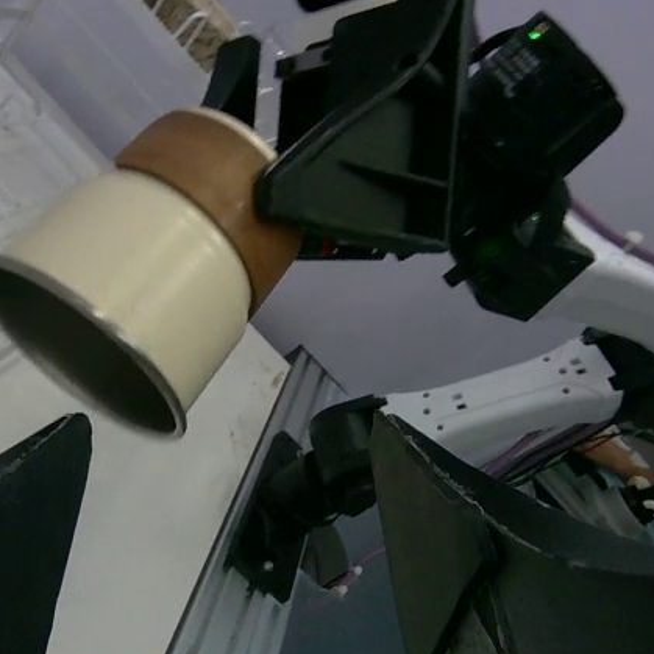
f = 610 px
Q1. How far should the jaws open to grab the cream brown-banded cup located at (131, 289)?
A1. about 8.2 cm

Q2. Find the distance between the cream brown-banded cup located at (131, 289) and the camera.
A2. about 15.3 cm

